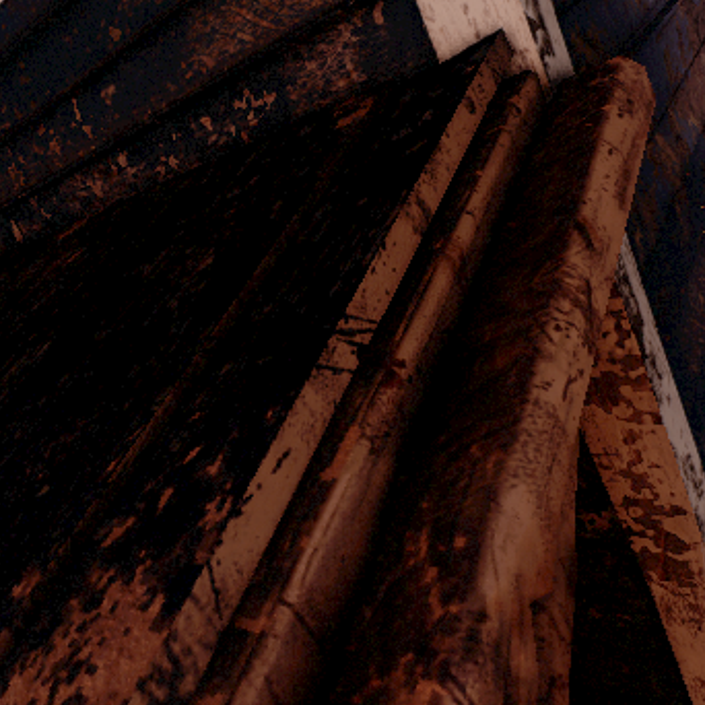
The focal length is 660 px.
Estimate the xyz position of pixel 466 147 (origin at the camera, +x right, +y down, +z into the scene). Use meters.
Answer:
(0.18, -0.35, 1.14)

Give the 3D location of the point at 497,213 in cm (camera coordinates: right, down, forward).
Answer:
(23, -23, 114)

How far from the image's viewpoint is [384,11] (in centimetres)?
142

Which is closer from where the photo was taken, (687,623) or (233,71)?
(233,71)

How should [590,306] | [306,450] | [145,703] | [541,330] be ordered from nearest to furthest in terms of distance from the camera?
[145,703] < [306,450] < [541,330] < [590,306]

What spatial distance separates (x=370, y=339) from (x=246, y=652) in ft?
1.30

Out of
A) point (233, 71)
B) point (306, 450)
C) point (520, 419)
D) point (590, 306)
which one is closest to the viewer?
point (306, 450)

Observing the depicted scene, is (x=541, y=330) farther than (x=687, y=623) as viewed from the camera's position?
No

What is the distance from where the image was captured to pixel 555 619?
86 cm

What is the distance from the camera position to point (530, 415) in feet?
2.68

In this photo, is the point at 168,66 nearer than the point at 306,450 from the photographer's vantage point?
No

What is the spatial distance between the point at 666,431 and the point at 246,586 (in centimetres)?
131

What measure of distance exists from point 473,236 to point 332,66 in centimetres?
72

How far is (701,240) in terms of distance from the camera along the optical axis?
7.81 ft

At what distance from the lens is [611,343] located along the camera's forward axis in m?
1.61

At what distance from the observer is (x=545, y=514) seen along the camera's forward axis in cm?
78

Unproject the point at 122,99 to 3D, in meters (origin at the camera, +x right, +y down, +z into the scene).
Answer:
(-0.70, -0.77, 1.88)

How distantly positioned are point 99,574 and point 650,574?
1.62 meters

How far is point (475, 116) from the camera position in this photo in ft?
3.86

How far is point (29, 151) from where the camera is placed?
2222 mm

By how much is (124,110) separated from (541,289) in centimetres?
149

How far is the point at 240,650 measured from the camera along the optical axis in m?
0.64

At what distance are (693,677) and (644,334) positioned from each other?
1048mm
